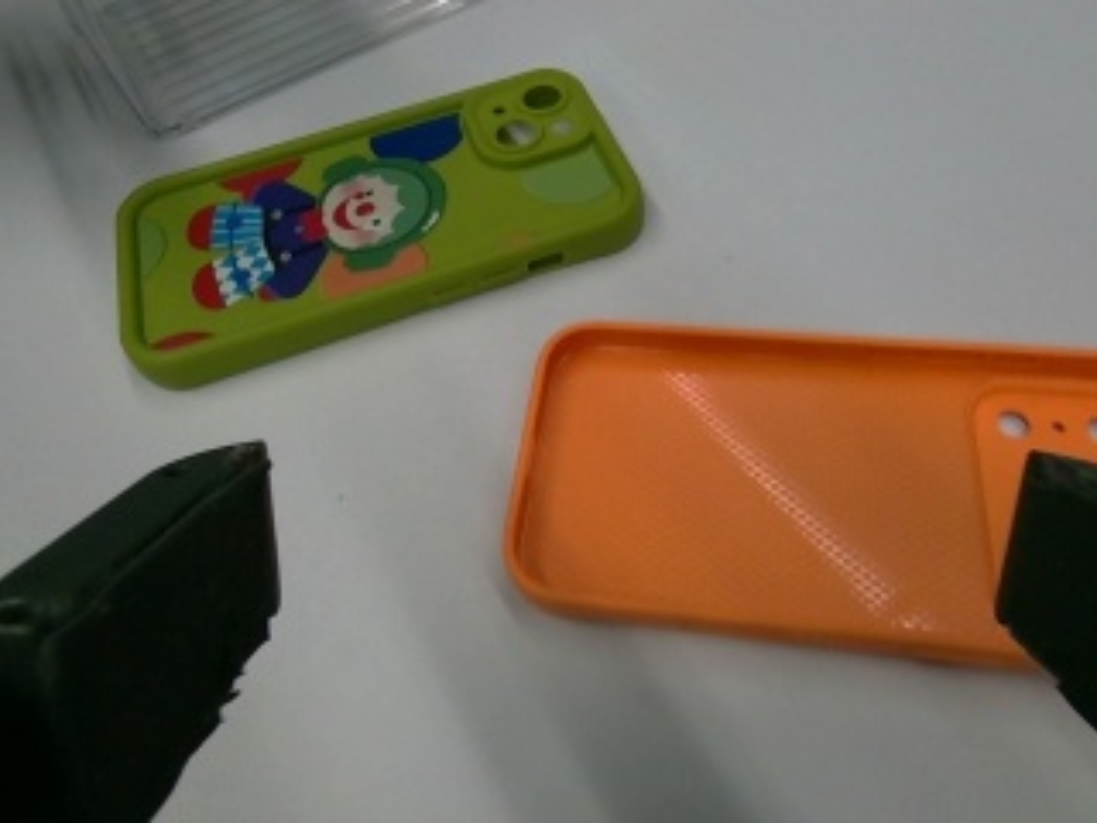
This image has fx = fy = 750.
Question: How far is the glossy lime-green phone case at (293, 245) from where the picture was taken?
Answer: The camera sees the glossy lime-green phone case at (293, 245) at a depth of 217 mm.

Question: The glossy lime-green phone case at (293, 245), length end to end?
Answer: Taking its longest dimension, the glossy lime-green phone case at (293, 245) measures about 149 mm.

